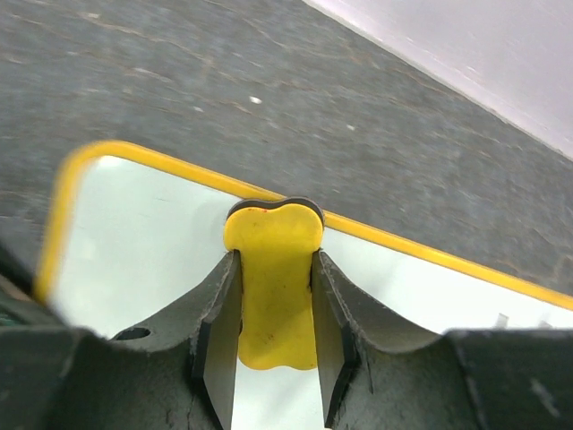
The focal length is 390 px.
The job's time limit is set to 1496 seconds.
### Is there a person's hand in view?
No, none in view.

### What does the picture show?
A black two-fingered gripper holds a yellow object with a dark edge over a white surface with a yellow border, on a dark grey streaked surface.

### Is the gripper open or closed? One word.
Closed

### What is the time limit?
The time limit is 1496 seconds.

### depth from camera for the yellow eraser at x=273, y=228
The image puts the yellow eraser at x=273, y=228 at a depth of 14.0 centimetres.

